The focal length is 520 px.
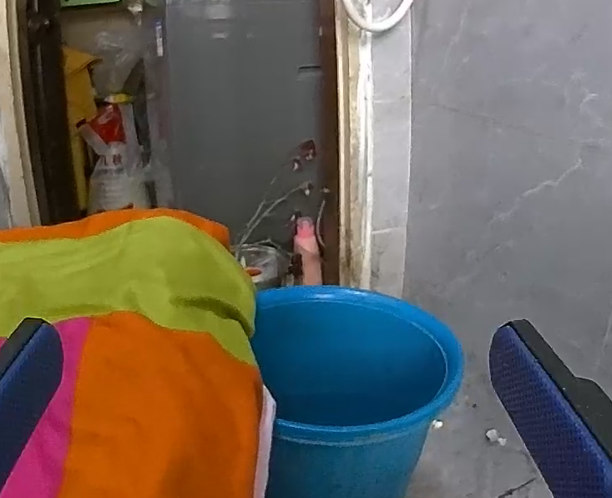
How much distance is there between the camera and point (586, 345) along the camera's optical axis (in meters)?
0.687

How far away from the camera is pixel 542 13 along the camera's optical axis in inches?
25.44

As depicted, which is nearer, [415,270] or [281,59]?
[415,270]

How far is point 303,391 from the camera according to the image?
65.0 centimetres

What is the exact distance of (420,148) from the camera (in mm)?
1066

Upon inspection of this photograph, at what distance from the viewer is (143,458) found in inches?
9.89

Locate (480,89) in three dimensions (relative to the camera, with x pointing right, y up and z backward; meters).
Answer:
(0.312, 0.270, -0.836)

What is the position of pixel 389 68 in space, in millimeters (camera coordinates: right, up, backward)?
(181, 375, -1026)

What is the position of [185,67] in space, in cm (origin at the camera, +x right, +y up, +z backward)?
(-30.8, 46.3, -123.3)

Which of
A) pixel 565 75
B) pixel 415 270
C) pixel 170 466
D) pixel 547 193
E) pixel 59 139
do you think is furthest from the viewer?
pixel 59 139

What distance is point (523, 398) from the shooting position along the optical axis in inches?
3.94

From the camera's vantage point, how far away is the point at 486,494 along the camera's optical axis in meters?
0.781

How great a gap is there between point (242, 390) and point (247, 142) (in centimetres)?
111.1

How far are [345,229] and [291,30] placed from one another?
1.875 feet

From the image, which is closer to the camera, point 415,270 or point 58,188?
point 415,270

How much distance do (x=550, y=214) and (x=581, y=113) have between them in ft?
0.550

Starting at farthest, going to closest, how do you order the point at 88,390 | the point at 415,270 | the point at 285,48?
the point at 285,48
the point at 415,270
the point at 88,390

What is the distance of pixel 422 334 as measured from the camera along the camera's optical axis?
1.829 feet

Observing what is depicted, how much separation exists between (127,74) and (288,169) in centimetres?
82.5

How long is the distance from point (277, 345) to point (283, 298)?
0.199 ft

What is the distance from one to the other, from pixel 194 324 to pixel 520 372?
29.6 cm

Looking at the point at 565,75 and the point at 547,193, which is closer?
the point at 565,75

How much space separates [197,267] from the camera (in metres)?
0.459
